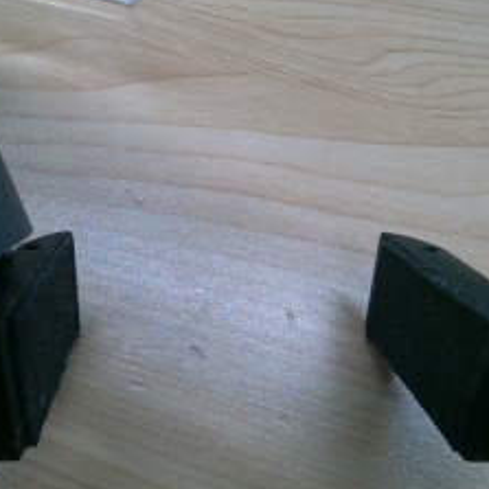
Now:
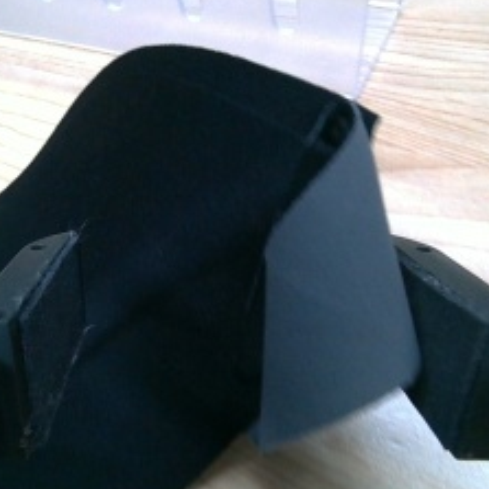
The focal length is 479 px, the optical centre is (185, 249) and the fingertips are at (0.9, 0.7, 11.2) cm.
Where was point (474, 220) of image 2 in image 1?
[248, 130]
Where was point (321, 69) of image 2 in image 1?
out of view
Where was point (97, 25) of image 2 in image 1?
out of view
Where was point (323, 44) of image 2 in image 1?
out of view
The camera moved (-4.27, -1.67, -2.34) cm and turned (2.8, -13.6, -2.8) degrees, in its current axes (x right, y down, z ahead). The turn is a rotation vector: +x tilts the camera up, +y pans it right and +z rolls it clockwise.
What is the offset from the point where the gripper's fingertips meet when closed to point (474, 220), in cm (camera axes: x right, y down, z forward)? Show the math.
In image 1: (248, 130)
Lens distortion: small
Without the rotation = (248, 130) rotated by (-2.8, 13.6, 2.8) degrees = (374, 154)
Parallax in x = 374 - 474 = -100 px
Pixels from centre = 374 - 185 = 189 px
Depth = (focal length * move right - pixels from centre * move ahead) / parallax = (479 * (-4.27) - 189 * (-2.34)) / (-100) = (-2045.33 - (-442.26)) / (-100) = -1603.07 / (-100) = 16.0 cm
Right of the camera = (x - centre x) * depth / focal length = (474 - 185) * 16.0 / 479 = 9.7 cm
Down from the camera = (y - centre y) * depth / focal length = (220 - 249) * 16.0 / 479 = -1.0 cm
Offset = (right, down, depth) - fingertips = (9.7, -1.0, 16.0) - (0.9, 0.7, 11.2) = (8.8, -1.7, 4.8) cm
Would the fingertips close on that exact spot? no
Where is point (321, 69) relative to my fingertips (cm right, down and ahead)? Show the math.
In image 1: out of view, so can't triangulate
Estimated depth ≈ 18.7 cm
Right of the camera = (x - centre x) * depth / focal length = (321 - 185) * 18.7 / 479 = 5.3 cm
Down from the camera = (y - centre y) * depth / focal length = (69 - 249) * 18.7 / 479 = -7.0 cm
Offset = (right, down, depth) - fingertips = (5.3, -7.0, 18.7) - (0.9, 0.7, 11.2) = (4.4, -7.7, 7.5) cm
Would the fingertips close on that exact spot? no
